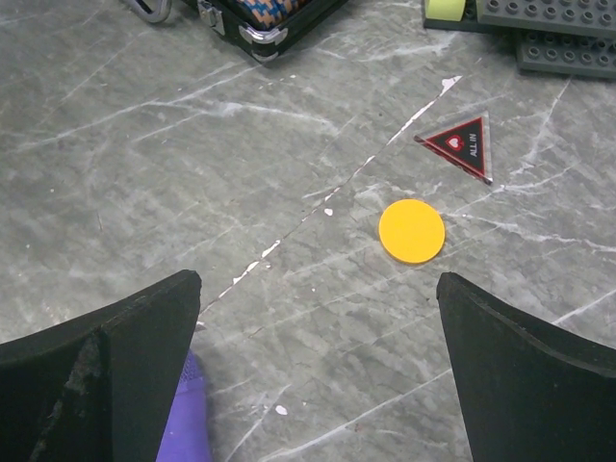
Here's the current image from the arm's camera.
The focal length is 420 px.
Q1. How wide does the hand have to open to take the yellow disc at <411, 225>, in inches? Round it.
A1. My estimate is 2 in.

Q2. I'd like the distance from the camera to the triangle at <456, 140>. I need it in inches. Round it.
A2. I'd estimate 14 in.

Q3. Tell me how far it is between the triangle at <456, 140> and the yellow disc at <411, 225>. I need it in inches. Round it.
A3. Just about 3 in.

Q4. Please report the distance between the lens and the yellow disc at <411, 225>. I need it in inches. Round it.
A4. Around 12 in.

